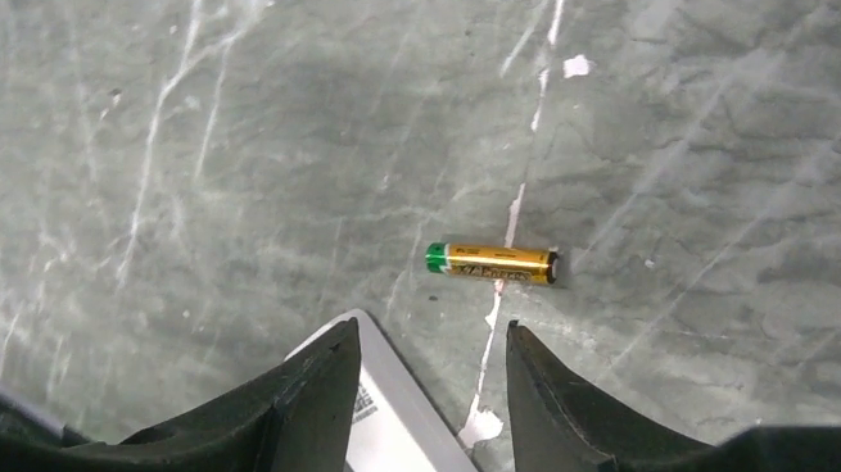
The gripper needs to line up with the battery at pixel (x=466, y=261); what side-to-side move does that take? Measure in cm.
I'd say 1.0 centimetres right.
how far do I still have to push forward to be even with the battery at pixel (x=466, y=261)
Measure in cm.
Approx. 3.4 centimetres.
